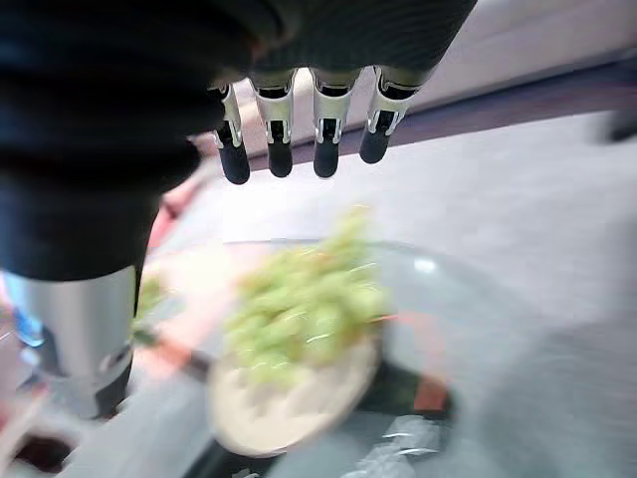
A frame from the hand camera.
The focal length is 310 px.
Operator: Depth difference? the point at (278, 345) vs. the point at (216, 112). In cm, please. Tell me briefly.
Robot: Looks like 25.0 centimetres.
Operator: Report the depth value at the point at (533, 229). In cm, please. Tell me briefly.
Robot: About 61.9 centimetres from the camera.
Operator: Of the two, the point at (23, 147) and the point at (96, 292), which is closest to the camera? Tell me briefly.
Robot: The point at (23, 147), I think.
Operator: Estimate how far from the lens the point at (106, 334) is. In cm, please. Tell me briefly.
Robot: Depth: 13.5 centimetres.
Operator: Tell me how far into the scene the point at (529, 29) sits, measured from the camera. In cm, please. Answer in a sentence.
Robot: It's 83.0 centimetres away.
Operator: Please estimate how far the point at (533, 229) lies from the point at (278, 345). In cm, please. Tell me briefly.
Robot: approx 57.6 centimetres
